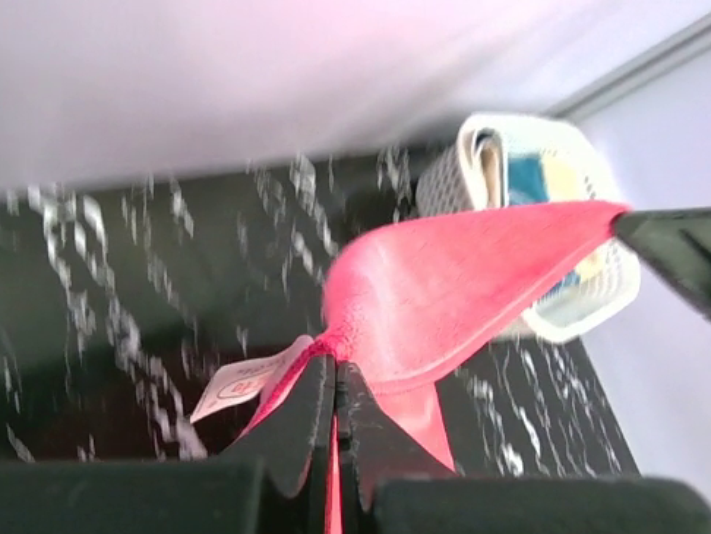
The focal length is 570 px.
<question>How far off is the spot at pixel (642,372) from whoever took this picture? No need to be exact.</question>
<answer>32 inches</answer>
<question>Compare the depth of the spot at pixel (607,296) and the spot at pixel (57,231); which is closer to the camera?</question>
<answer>the spot at pixel (57,231)</answer>
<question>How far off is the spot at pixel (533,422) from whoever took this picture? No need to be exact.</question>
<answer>25 inches</answer>
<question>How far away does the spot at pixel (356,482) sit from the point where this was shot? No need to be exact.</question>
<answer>3 inches</answer>
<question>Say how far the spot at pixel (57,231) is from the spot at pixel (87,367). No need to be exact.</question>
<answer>3 inches</answer>
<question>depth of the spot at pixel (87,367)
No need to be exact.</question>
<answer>13 inches</answer>
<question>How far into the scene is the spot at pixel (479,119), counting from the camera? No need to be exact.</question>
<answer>23 inches</answer>
